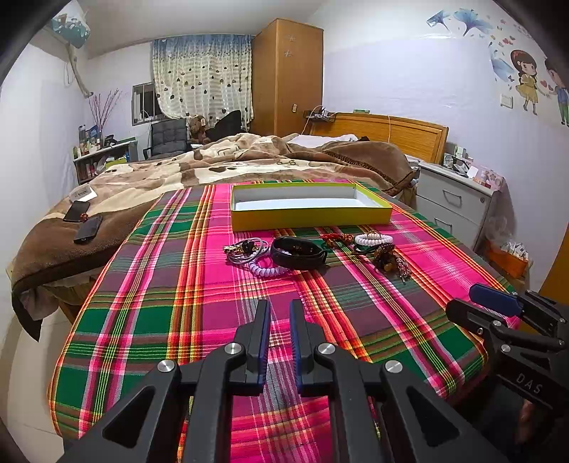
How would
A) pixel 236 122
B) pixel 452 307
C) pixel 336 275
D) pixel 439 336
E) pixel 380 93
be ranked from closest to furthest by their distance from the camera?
pixel 452 307
pixel 439 336
pixel 336 275
pixel 380 93
pixel 236 122

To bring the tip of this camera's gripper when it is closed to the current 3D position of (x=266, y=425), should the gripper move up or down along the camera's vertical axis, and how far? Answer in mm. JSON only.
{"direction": "down", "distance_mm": 78}

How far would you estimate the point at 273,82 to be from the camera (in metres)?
1.749

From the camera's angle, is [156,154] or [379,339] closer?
[379,339]

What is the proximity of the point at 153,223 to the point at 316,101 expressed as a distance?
7.625 ft

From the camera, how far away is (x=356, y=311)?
0.195m

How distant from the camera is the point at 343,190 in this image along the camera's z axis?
0.479 meters

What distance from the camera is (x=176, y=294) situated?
0.675 ft

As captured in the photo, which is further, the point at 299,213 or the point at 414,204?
the point at 414,204

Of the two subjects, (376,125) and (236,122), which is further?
(236,122)

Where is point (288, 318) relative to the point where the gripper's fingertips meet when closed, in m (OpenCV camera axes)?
(0.006, 0.028, 0.058)

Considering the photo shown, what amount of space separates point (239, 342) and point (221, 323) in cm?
11.2

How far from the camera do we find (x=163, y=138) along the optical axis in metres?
2.064

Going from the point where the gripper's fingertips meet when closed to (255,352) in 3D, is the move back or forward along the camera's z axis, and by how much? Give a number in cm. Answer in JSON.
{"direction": "back", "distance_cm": 5.5}

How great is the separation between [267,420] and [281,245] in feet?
0.645

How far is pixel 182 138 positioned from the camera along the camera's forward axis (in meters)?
2.156

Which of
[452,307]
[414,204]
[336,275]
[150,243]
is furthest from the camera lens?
[414,204]

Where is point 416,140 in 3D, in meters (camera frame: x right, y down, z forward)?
(0.900, -0.721, 1.126)

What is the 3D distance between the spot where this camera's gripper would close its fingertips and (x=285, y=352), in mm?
54

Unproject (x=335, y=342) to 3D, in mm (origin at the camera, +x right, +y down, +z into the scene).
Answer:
(44, 77, 165)

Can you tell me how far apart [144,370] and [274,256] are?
0.174 m

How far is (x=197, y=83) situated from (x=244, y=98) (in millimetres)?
649

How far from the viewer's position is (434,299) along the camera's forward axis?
0.203 meters

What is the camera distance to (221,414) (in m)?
0.046

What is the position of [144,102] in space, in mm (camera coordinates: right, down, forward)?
(-1698, -1805, 1847)

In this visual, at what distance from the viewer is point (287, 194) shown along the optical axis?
46.3 cm

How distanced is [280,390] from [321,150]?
1.417 m
